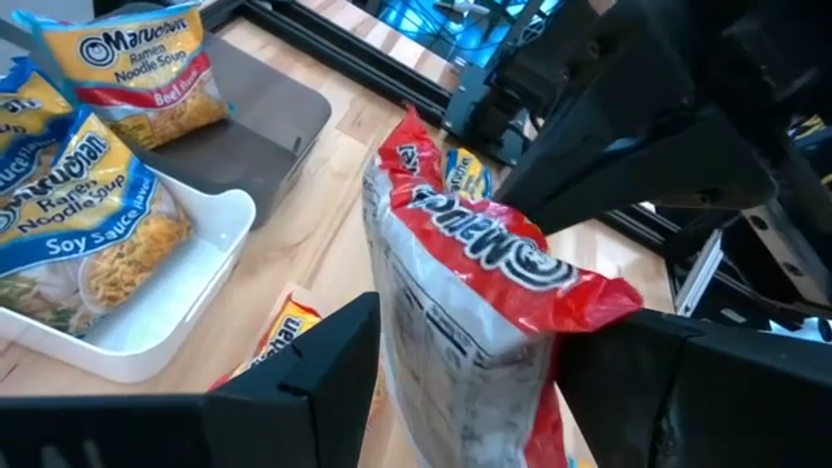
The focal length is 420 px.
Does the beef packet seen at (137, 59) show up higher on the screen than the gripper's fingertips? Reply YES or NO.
YES.
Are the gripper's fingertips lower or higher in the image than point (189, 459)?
The gripper's fingertips are higher in the image.
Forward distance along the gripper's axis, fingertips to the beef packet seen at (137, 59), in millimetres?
About 263 mm.
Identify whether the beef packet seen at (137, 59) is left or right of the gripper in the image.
It's left for the beef packet seen at (137, 59).
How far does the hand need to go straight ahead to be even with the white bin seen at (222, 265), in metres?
Roughly 0.167 m ahead of the tips.
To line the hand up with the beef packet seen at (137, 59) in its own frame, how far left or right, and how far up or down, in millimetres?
Move 237 mm left and 76 mm up.
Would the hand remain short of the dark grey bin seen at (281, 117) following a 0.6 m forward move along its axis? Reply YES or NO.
NO
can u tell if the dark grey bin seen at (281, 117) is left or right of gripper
Should be left.
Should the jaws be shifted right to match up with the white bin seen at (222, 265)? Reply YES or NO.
NO
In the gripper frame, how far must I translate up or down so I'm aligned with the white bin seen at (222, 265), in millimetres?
It's 61 mm down.
